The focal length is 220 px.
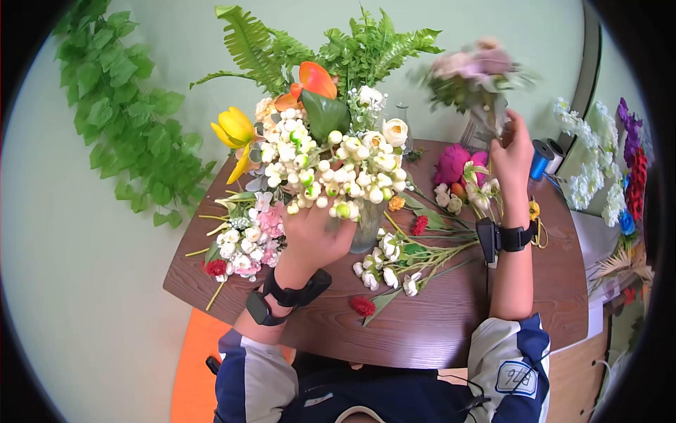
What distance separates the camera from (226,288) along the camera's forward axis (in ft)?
1.43

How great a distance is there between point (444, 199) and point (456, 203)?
0.093ft

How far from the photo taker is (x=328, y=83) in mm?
162

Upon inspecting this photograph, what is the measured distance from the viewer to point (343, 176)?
0.15m

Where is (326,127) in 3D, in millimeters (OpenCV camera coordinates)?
(-2, -68, 159)

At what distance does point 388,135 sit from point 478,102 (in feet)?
0.66

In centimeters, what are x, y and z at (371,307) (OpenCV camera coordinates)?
(6.9, 15.3, 33.5)

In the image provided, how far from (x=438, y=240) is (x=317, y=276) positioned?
26.5 centimetres

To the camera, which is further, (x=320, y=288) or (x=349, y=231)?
(x=320, y=288)

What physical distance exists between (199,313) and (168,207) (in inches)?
19.00

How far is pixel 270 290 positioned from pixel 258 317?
0.05 metres

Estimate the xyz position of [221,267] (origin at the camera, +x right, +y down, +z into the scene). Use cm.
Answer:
(-21.0, 9.9, 37.5)

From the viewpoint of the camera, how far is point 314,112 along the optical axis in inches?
5.95

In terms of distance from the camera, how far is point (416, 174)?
1.720 ft

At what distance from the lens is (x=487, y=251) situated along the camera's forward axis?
27.1cm

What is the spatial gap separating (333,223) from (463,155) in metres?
0.40

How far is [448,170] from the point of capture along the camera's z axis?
432 mm

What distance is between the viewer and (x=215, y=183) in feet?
2.13

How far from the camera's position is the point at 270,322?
11.02 inches
